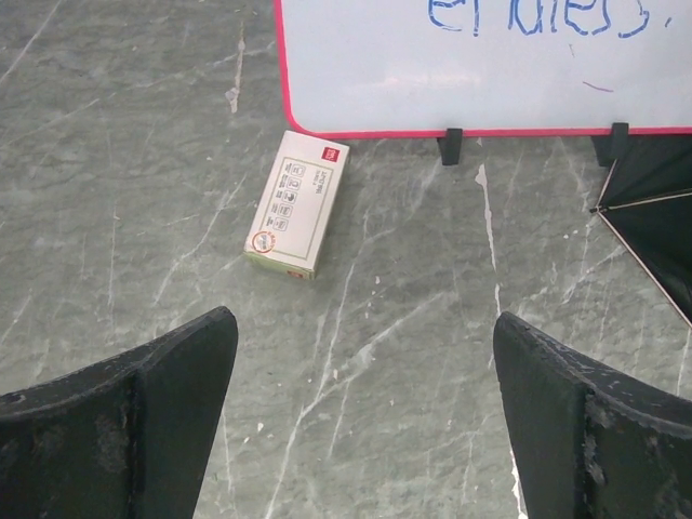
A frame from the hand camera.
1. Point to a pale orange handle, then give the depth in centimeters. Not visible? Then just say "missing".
missing
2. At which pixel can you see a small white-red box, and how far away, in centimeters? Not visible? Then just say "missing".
300,204, 36.8cm
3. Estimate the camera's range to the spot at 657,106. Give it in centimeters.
38.7
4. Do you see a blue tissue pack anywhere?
Nope
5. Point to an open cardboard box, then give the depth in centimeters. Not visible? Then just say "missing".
missing
